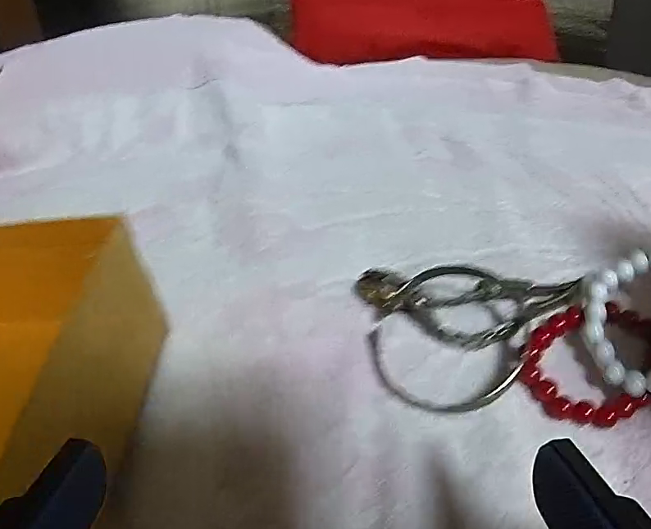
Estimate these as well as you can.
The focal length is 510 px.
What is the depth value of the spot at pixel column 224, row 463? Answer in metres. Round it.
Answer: 0.17 m
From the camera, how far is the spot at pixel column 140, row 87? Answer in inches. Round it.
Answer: 19 in
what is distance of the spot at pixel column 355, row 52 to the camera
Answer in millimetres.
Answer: 657 mm
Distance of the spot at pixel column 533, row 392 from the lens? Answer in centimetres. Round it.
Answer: 18 cm
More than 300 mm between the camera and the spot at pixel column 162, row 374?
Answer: no
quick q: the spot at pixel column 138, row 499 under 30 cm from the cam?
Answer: yes
